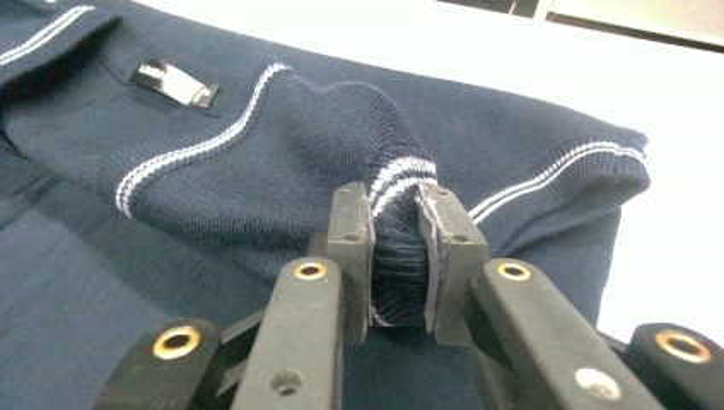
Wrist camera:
Q1. The spot at <198, 226> is how far from the camera? Tell me briefly.
A1. Looks like 14.5 centimetres.

Q2. I'd like the distance from the camera to the spot at <562, 207>. Tell me briefly.
A2. Looks like 16.2 centimetres.

Q3. Which is nearer to the camera, would you say: the spot at <98, 236> or the spot at <453, 251>? Tell me briefly.
A3. The closer one is the spot at <453, 251>.

Q4. For the log: distance between the spot at <659, 255> and the spot at <562, 207>? Tell me briefly.
A4. That's roughly 6.3 centimetres.

Q5. Kindly provide the distance between the spot at <357, 224> and the spot at <98, 236>. Tell me briefly.
A5. Around 15.8 centimetres, point to point.

Q6. Need to know the nearer one: the spot at <659, 255> or the spot at <357, 224>. Tell me briefly.
A6. Looks like the spot at <357, 224>.

Q7. What depth would a depth sensor at the camera report for the spot at <658, 183>? Tell me briefly.
A7. The camera is 20.9 centimetres from the spot at <658, 183>.

